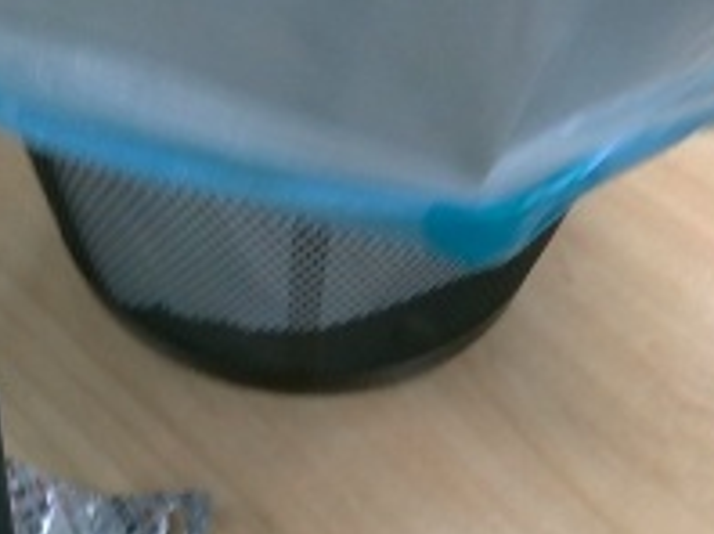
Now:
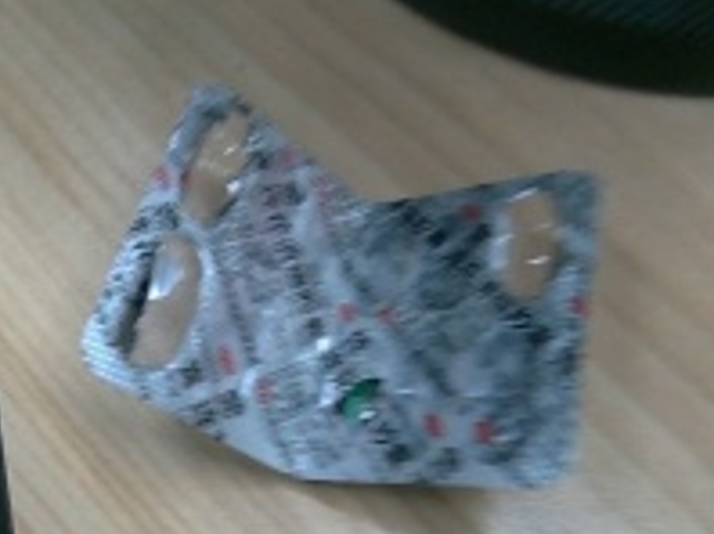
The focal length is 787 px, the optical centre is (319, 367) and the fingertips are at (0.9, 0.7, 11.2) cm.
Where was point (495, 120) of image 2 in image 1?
[191, 423]
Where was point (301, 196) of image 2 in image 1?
[49, 507]
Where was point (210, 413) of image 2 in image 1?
out of view
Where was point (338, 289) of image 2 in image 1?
out of view
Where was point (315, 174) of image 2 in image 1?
[61, 488]
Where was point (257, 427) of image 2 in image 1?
out of view
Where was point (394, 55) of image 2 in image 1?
[129, 377]
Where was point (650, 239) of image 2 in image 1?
[281, 502]
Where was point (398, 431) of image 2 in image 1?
out of view
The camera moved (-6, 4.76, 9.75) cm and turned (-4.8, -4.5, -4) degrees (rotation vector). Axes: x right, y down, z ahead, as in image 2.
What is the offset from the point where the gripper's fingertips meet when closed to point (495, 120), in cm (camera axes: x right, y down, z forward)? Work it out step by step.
In image 1: (191, 423)
Lens distortion: small
Without the rotation = (191, 423) rotated by (4.8, 4.5, 4) degrees = (253, 350)
Shift in x = 253 - 495 = -242 px
Pixels from centre = 253 - 319 = -66 px
Depth = (focal length * move right - pixels from centre * move ahead) / shift = (787 * (-6) - (-66) * 9.75) / (-242) = (-4722 - (-643.5)) / (-242) = -4078.5 / (-242) = 16.9 cm
Right of the camera = (x - centre x) * depth / focal length = (495 - 319) * 16.9 / 787 = 3.8 cm
Down from the camera = (y - centre y) * depth / focal length = (120 - 367) * 16.9 / 787 = -5.3 cm
From the fingertips = (right, down, depth) - fingertips = (3.8, -5.3, 16.9) - (0.9, 0.7, 11.2) = (2.9, -6.0, 5.7) cm
Would the fingertips close on that exact spot? no
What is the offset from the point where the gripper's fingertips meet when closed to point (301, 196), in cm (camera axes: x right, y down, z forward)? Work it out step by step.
In image 1: (49, 507)
Lens distortion: small
Without the rotation = (49, 507) rotated by (4.8, 4.5, 4) degrees = (112, 421)
Shift in y = 421 - 196 = 225 px
Pixels from centre = 421 - 367 = 54 px
Depth = (focal length * move down - pixels from centre * move ahead) / shift = (787 * 4.76 - 54 * 9.75) / 225 = (3746.12 - 526.5) / 225 = 3219.62 / 225 = 14.3 cm
Right of the camera = (x - centre x) * depth / focal length = (301 - 319) * 14.3 / 787 = -0.3 cm
Down from the camera = (y - centre y) * depth / focal length = (196 - 367) * 14.3 / 787 = -3.1 cm
From the fingertips = (right, down, depth) - fingertips = (-0.3, -3.1, 14.3) - (0.9, 0.7, 11.2) = (-1.2, -3.8, 3.1) cm
Would the fingertips close on that exact spot? no
